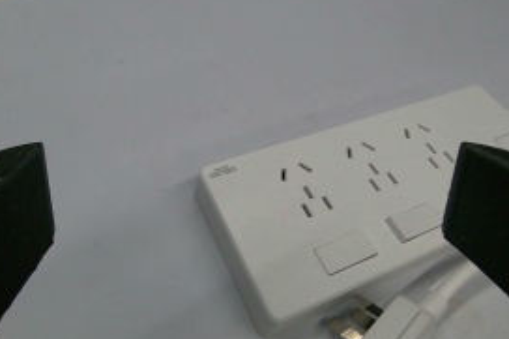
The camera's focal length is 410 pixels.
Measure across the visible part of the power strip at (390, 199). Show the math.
Physical size ≈ 8.8 cm
Edge pixels: (355, 122), (418, 261)
Apparent size = √((418 - 355)² + (261 - 122)²) = 153 px
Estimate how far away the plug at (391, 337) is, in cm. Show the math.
Physical size ≈ 3.9 cm
Edge pixels: (341, 337), (433, 337)
Apparent size = 433 - 341 = 92 px
Depth = focal length · physical size / apparent size = 410 · 3.9 / 92 = 17.4 cm
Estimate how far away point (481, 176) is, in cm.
8.5
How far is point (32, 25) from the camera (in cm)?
30.7
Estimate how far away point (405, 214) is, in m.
0.212
